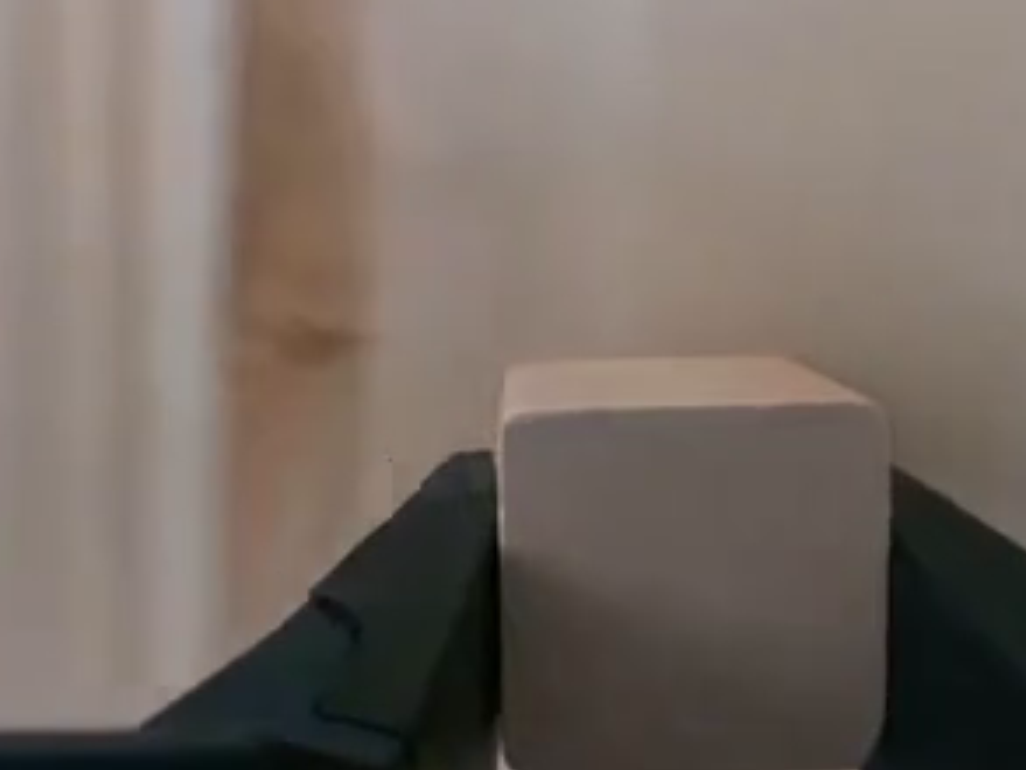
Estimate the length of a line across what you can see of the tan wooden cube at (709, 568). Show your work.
Actual size ≈ 2.9 cm
Opposite edges: (502, 568), (887, 568)
Apparent size = 887 − 502 = 385 px
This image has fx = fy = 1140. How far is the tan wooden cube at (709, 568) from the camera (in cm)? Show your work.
Distance = focal length × actual size / apparent size = 1140 × 2.9 / 385 = 8.6 cm
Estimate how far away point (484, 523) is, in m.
0.089
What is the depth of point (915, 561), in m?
0.082
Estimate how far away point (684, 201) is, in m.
0.122
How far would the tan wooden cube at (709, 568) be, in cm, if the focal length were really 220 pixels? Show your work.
Distance = focal length × actual size / apparent size = 220 × 2.9 / 385 = 1.7 cm
